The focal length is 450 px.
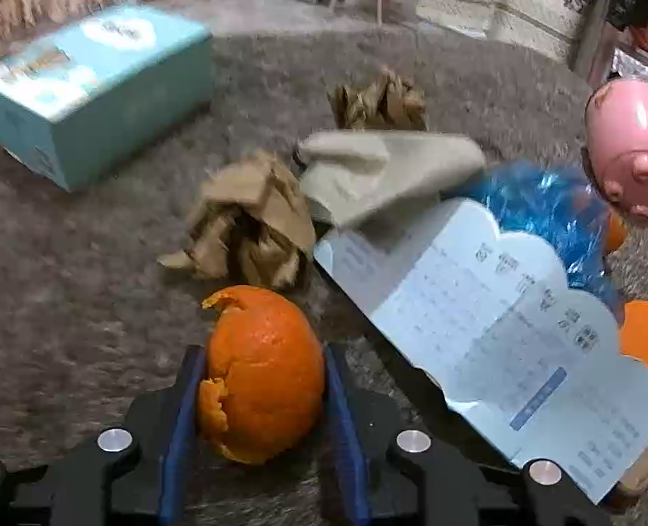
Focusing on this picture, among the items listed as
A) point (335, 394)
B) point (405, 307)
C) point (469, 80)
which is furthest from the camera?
point (469, 80)

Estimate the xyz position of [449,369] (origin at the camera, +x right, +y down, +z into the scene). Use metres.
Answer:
(0.038, 0.032, 0.128)

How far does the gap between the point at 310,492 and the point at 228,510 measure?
23 millimetres

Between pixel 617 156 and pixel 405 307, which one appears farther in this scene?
pixel 617 156

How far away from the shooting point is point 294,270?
153 millimetres

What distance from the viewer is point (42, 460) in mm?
102

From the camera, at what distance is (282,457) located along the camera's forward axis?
120 millimetres

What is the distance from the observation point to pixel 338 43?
0.311 metres

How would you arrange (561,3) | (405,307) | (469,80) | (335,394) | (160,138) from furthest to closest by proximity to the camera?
(561,3) > (469,80) > (160,138) > (405,307) > (335,394)

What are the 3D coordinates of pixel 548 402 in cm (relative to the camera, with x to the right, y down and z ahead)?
(6.8, 4.1, 11.6)

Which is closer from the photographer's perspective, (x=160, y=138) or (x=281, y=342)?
(x=281, y=342)

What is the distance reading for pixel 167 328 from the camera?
0.143 meters

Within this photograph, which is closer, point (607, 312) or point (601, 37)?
point (607, 312)

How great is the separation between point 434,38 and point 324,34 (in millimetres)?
107

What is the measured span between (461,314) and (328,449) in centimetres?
5.6

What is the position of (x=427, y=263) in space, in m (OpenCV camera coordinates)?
(0.034, 0.000, 0.144)

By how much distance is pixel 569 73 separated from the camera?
1.278 feet

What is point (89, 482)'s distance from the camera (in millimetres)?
59

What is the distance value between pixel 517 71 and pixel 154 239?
0.339m

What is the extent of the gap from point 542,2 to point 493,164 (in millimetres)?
1829

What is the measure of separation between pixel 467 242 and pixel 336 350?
0.056m

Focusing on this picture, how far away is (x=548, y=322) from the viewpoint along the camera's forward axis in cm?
11.9

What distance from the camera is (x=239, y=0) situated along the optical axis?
7.278 ft
